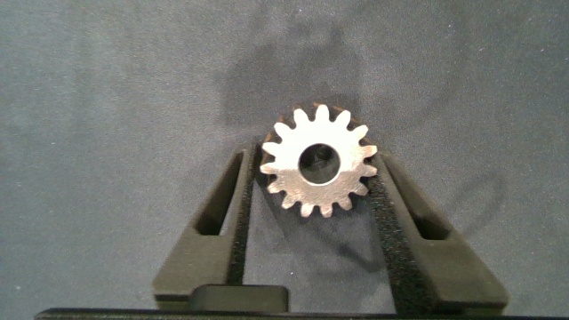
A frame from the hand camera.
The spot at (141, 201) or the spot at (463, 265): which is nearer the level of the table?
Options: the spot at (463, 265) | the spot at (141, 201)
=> the spot at (141, 201)
